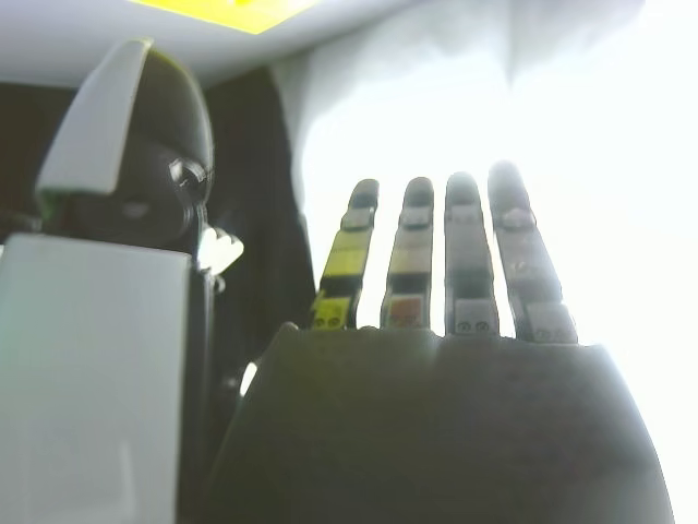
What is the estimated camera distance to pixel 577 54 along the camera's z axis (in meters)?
0.274

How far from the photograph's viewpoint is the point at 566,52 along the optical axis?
10.94 inches

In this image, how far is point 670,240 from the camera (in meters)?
0.279

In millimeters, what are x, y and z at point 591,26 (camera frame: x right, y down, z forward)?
(177, -192, 264)

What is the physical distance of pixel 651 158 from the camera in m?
0.271

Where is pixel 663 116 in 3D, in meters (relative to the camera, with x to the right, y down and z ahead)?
(0.231, -0.118, 0.260)

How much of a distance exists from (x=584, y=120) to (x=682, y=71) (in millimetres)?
71

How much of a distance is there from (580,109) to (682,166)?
9.1 centimetres

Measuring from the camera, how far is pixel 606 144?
0.283 metres

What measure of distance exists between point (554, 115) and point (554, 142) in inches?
0.91

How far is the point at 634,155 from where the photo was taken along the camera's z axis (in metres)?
0.276

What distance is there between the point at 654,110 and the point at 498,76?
12.9 cm

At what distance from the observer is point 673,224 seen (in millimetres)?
275

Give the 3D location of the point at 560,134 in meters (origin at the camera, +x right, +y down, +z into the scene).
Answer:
(0.167, -0.115, 0.297)

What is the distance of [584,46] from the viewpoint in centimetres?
27.1

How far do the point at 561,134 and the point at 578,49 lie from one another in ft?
0.220

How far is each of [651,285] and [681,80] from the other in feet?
0.540

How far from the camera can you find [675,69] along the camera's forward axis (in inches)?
9.70
